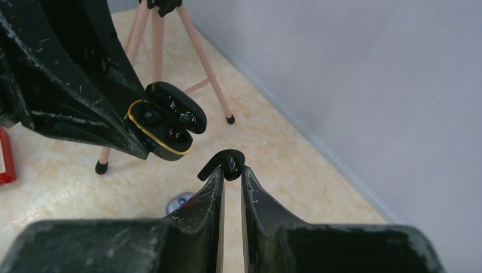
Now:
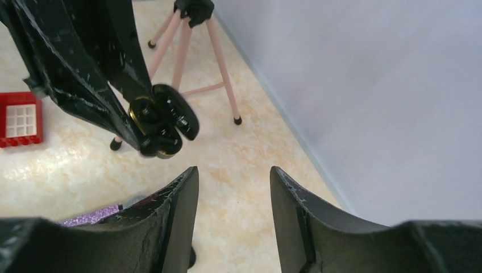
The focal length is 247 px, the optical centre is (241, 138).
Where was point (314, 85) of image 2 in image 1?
[303, 68]
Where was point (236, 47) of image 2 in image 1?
[214, 46]
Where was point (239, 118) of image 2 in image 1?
[231, 117]
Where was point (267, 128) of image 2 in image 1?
[263, 122]
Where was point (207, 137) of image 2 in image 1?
[202, 141]
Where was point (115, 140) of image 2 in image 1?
[99, 163]
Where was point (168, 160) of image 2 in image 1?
[163, 174]
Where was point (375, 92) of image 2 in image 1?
[370, 60]
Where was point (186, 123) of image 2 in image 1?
moved
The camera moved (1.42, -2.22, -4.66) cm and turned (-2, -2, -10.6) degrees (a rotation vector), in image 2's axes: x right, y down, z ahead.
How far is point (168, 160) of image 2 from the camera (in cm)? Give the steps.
Match in image 1: (163, 174)
Lens distortion: small
With the camera's turn undone = (163, 174) rotated by (2, 2, 10.6) degrees = (168, 151)
Shift in y = 151 - 160 = -9 px, too small to triangulate
Estimated depth ≈ 53.7 cm
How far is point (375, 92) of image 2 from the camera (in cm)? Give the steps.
Match in image 1: (370, 60)
Lens distortion: small
With the camera's turn undone = (370, 60) rotated by (2, 2, 10.6) degrees = (396, 76)
Shift in x = 396 - 375 = 21 px
Pixels from centre = 396 - 241 = 155 px
Depth = (focal length × move right - pixels from centre × move ahead) / shift = (247 × 1.42 - 155 × (-4.66)) / 21 = (350.74 - (-722.3)) / 21 = 1073.04 / 21 = 51.1 cm
